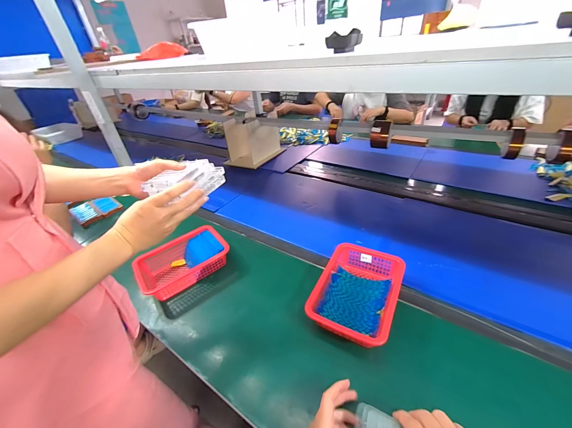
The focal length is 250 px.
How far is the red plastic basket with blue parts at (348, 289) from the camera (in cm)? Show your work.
Edges: (370, 248), (344, 338)
Physical size ≈ 20.6 cm
Size in pixels = √((370 - 344)² + (338 - 248)²) = 94 px
Depth = focal length · physical size / size in pixels = 250 · 20.6 / 94 = 54.8 cm
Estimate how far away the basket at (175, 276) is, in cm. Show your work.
Edges: (137, 286), (226, 241)
Physical size ≈ 26.7 cm
Size in pixels = √((226 - 137)² + (286 - 241)²) = 100 px
Depth = focal length · physical size / size in pixels = 250 · 26.7 / 100 = 66.8 cm
